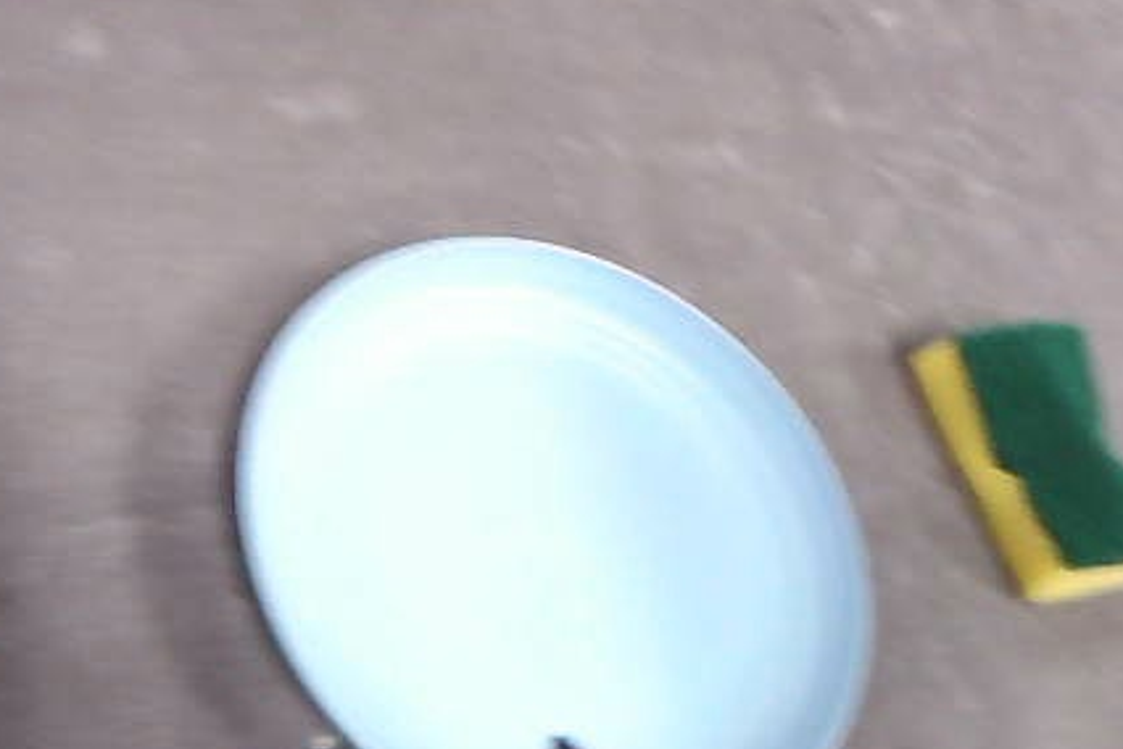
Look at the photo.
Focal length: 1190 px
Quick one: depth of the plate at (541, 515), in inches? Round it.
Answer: 15 in.
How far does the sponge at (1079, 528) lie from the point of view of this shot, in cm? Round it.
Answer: 42 cm.
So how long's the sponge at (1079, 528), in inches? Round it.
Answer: 4 in.
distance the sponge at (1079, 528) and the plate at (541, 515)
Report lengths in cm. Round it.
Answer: 20 cm.
